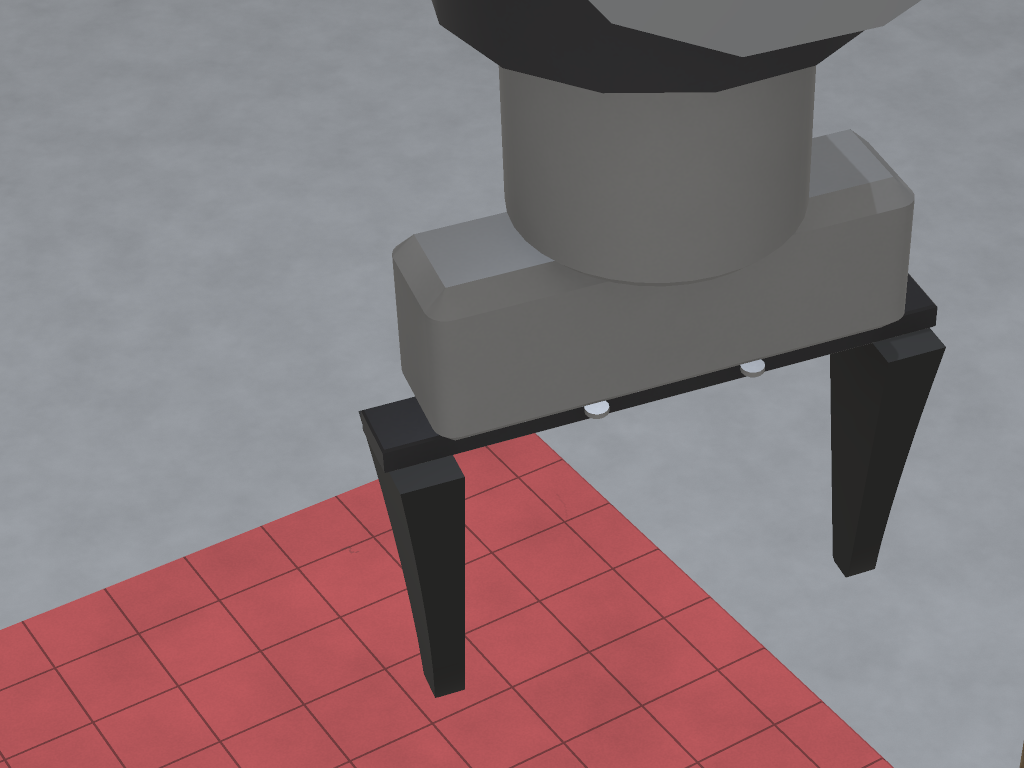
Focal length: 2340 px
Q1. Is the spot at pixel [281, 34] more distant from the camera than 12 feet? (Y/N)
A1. N

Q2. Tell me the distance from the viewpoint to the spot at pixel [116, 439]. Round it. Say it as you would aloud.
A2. seven feet

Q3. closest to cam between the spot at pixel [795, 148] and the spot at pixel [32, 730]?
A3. the spot at pixel [795, 148]

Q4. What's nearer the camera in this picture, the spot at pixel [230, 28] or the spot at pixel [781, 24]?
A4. the spot at pixel [781, 24]

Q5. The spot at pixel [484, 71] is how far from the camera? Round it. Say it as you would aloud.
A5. nine feet

